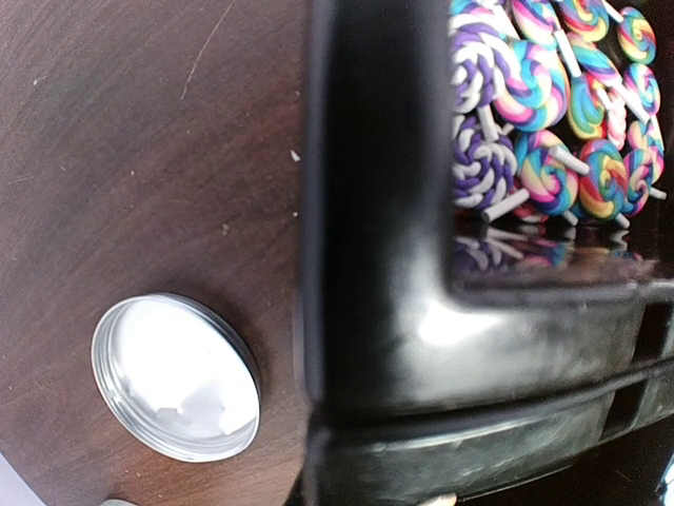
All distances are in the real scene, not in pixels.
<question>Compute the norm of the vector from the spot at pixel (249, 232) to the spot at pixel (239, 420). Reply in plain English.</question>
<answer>Straight line: 90 millimetres.</answer>
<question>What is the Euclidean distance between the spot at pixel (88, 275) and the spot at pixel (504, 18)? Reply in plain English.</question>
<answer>Approximately 195 millimetres.</answer>
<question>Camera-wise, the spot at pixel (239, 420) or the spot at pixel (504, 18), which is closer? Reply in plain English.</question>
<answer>The closer one is the spot at pixel (504, 18).</answer>
